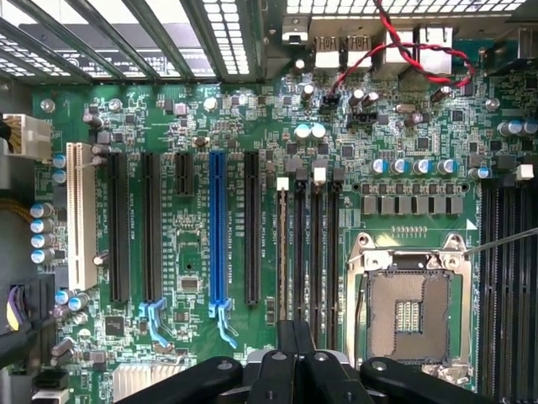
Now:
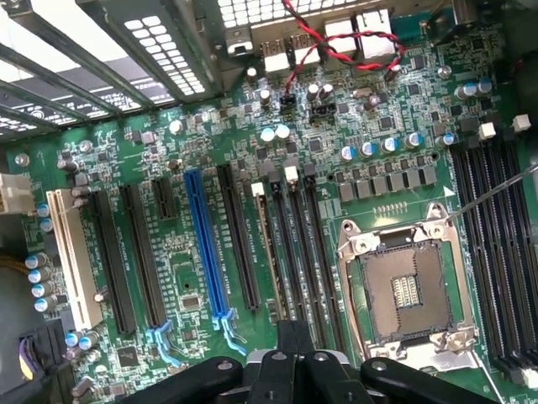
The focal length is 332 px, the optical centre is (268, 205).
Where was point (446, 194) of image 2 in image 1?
[468, 228]
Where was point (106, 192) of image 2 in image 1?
[126, 155]
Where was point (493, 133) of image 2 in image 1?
[531, 176]
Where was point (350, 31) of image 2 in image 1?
[412, 43]
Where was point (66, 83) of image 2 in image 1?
[116, 36]
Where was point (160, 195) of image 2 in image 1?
[181, 170]
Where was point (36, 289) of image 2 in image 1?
[36, 239]
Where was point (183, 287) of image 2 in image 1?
[185, 267]
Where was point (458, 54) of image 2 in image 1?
[509, 89]
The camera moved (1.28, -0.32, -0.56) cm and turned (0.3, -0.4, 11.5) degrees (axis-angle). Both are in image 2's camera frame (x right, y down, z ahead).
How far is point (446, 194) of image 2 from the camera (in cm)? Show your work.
In image 1: (468, 228)
Lens distortion: small
Without the rotation = (468, 228) rotated by (-0.3, 0.4, -11.5) degrees = (472, 189)
Disparity in x = 472 − 446 = 26 px
Pixels from centre = 472 − 268 = 204 px
Depth = (focal length × move right − pixels from centre × move ahead) ÷ disparity = (332 × 1.28 − 204 × (-0.56)) ÷ 26 = (424.96 − (-114.24)) ÷ 26 = 539.2 ÷ 26 = 20.7 cm
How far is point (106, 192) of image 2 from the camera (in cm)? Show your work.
In image 1: (126, 155)
Lens distortion: small
Without the rotation = (126, 155) rotated by (-0.3, 0.4, -11.5) degrees = (122, 186)
Disparity in x = 122 − 106 = 16 px
Pixels from centre = 122 − 268 = -146 px
Depth = (focal length × move right − pixels from centre × move ahead) ÷ disparity = (332 × 1.28 − (-146) × (-0.56)) ÷ 16 = (424.96 − 81.76) ÷ 16 = 343.2 ÷ 16 = 21.4 cm
